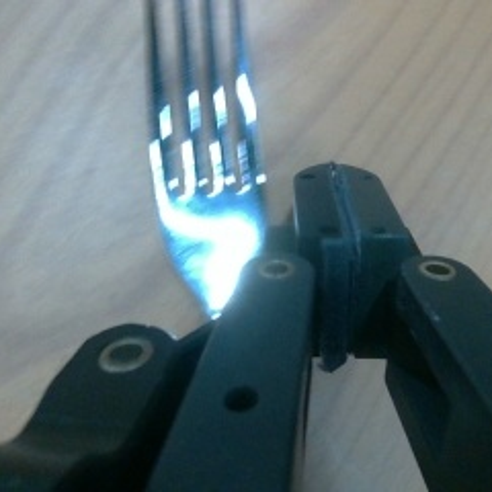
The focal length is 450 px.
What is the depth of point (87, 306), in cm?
9.4
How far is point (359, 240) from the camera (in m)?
0.081
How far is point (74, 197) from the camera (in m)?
0.094
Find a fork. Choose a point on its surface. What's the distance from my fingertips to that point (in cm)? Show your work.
Where the fingertips would meet: pixel (321, 226), depth: about 10.8 cm
Fork: pixel (210, 177), depth: about 10.1 cm
Forward = object depth - fingertip depth = 10.1 - 10.8 = -0.7 cm
Right of the fingertips: about -2.6 cm
Down from the fingertips: about -1.1 cm
Straight-line distance = sqrt(forward^2 + right^2 + down^2) = sqrt((-0.7)^2 + (-2.6)^2 + (-1.1)^2) = 2.9 cm
